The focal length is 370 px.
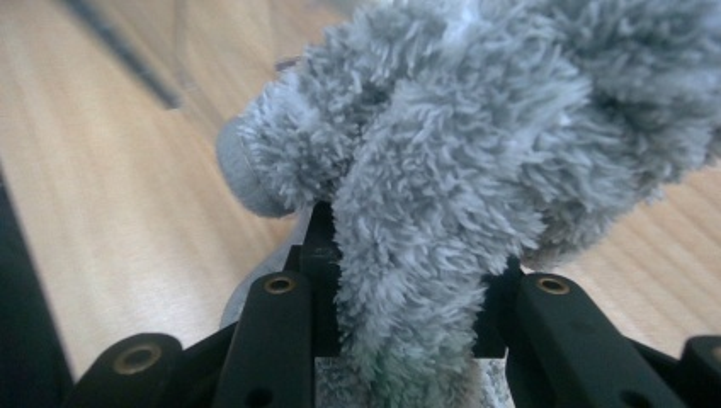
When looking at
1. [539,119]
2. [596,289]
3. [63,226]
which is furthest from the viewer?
[63,226]

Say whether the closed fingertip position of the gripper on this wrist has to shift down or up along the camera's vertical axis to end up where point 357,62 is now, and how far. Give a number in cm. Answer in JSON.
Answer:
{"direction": "up", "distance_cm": 3.3}

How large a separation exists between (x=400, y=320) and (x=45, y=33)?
0.820ft

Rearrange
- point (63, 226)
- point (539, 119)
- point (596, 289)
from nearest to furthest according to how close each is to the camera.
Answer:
1. point (539, 119)
2. point (596, 289)
3. point (63, 226)

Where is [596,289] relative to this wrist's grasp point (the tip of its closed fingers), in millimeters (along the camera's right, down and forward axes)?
(76, 25, 20)

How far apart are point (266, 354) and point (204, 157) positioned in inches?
5.15

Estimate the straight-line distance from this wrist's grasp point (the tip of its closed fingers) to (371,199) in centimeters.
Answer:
4.4

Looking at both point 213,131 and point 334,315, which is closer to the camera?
point 334,315

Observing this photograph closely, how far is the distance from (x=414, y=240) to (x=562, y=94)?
1.36 inches

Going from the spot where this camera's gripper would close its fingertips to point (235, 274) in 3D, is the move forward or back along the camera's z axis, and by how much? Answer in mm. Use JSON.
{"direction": "forward", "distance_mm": 32}

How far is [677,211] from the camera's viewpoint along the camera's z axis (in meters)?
0.14

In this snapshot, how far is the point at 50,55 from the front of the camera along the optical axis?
0.639 feet

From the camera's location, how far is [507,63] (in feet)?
0.20

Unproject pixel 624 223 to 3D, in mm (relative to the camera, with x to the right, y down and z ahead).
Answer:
(101, 8, 139)

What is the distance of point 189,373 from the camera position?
6.0 centimetres

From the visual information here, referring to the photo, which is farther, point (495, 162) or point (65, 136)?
point (65, 136)

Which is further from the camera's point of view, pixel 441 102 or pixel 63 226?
pixel 63 226

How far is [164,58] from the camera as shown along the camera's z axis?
0.19m

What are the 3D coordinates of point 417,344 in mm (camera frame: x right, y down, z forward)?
(11, 28, 73)

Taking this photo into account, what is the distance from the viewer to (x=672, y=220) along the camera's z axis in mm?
138

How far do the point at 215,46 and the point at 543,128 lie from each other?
177 millimetres

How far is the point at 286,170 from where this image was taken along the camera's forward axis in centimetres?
8.0

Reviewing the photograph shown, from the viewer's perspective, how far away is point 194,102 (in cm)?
17.6

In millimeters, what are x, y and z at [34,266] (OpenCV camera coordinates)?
(-136, 26, 153)

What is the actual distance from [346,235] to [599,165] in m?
0.05

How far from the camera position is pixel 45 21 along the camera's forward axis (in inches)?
8.03

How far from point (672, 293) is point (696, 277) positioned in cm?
1.1
